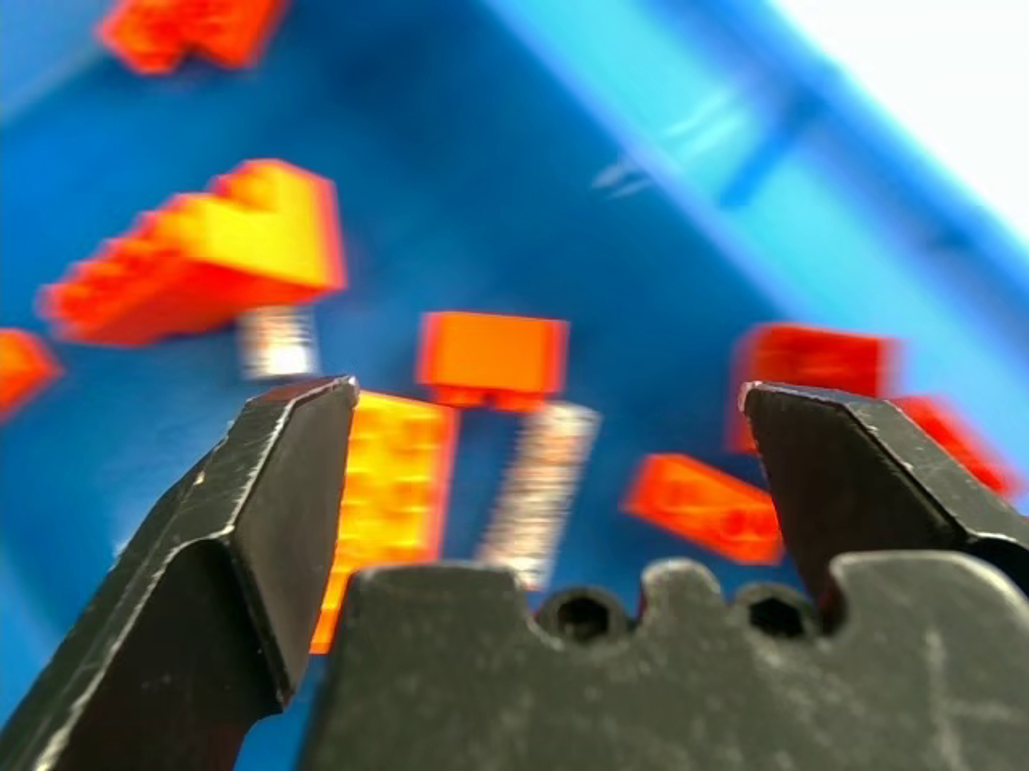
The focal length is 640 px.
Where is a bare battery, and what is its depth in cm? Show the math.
Pixel: (539, 490)
Edge pixels: (503, 480), (570, 502)
Size in pixels = √((570 − 503)² + (502 − 480)²) = 71 px
Real size ≈ 1.6 cm
Depth = focal length × real size ÷ size in pixels = 640 × 1.6 ÷ 71 = 14.4 cm
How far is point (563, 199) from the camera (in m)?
0.161
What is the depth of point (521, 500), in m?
0.148
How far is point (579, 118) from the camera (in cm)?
16.4
